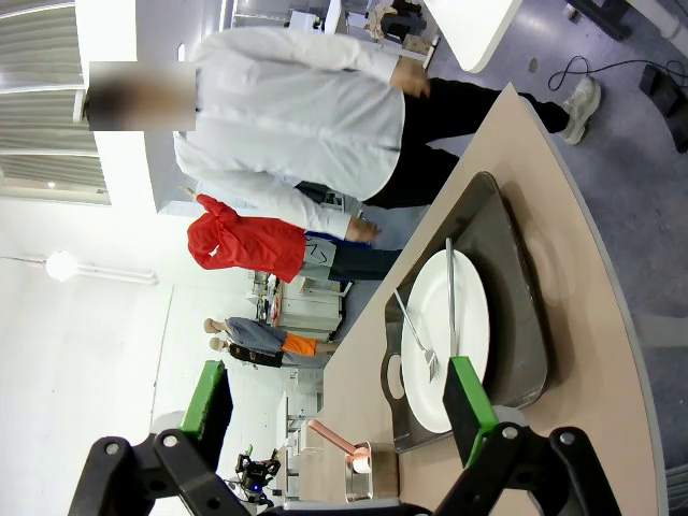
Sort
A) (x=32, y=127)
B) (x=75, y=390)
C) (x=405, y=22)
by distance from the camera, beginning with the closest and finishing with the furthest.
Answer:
(x=405, y=22)
(x=32, y=127)
(x=75, y=390)

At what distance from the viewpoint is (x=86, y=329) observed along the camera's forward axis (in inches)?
178.26

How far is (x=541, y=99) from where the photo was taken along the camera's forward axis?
150.6 cm

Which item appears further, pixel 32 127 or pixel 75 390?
pixel 75 390

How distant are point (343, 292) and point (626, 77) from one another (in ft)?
13.019

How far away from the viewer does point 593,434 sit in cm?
26.1

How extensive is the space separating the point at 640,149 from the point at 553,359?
1110mm

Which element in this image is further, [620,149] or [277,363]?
[277,363]

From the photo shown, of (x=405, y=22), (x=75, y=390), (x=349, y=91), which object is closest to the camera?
(x=349, y=91)

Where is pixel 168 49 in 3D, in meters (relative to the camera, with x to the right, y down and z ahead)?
(-1.816, -2.216, 3.280)

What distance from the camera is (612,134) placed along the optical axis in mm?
1104

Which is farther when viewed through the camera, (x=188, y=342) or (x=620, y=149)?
(x=188, y=342)

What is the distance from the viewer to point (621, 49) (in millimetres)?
1005

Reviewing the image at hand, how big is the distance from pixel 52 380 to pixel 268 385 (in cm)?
307.4

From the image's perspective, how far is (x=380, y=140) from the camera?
980mm

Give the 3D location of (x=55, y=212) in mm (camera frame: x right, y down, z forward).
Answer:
(-3856, -709, 4132)

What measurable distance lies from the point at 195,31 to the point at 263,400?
191.38 inches

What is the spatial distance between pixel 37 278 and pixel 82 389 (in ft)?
6.128

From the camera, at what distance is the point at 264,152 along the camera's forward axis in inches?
37.58

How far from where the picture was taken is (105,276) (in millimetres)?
5035

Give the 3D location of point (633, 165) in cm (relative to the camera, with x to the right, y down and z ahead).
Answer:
(96.3, -33.5, 101.2)

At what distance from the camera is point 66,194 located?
416.1 centimetres

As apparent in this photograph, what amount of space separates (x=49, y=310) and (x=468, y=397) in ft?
19.875
